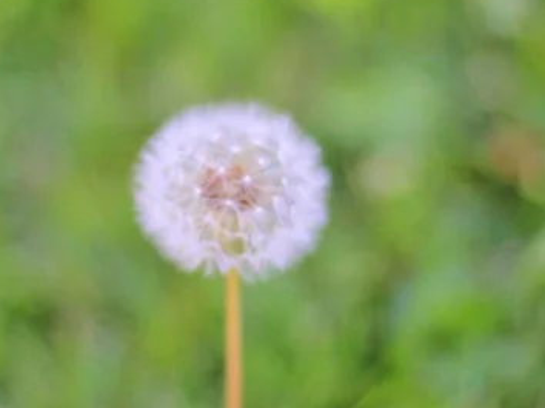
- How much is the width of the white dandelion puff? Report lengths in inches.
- ~1.7 inches.
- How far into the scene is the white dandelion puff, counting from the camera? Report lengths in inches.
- ~16.0 inches.
